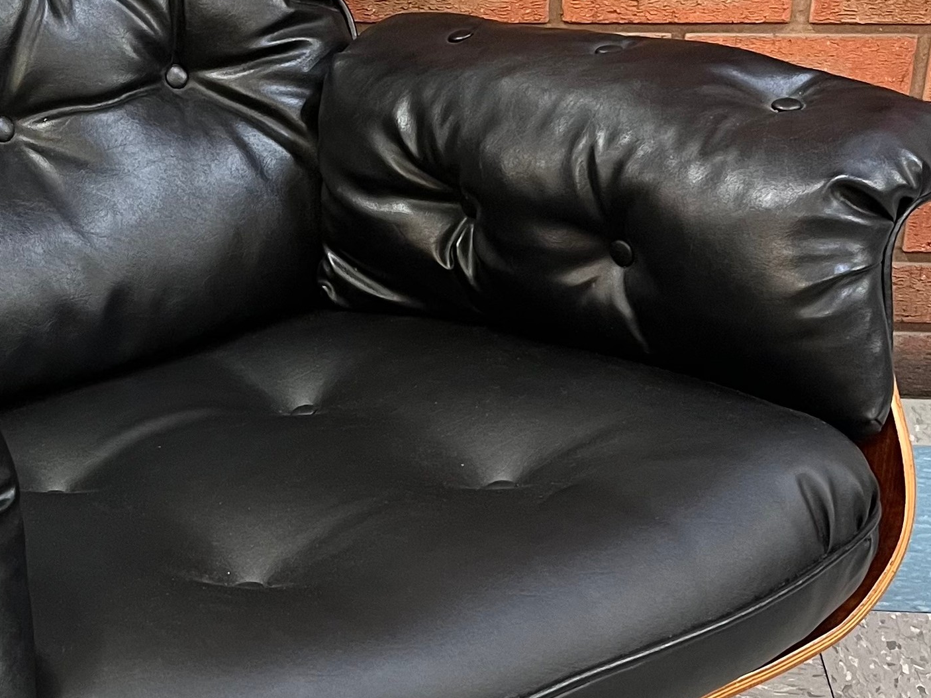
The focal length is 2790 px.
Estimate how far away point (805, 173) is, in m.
1.834
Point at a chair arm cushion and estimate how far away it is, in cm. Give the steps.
Position in the image: (629, 200)
Edge pixels: (321, 136), (889, 253)
Size in pixels = sqrt((889 - 321)**2 + (253 - 136)**2) = 580 px
Physical size ~ 40.4 cm
Distance from the camera = focal length * physical size / size in pixels = 2790 * 40.4 / 580 = 194.3 cm
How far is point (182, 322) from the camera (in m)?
2.096
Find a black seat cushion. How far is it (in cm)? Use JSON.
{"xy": [381, 587], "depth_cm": 170.4}
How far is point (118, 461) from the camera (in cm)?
192.3
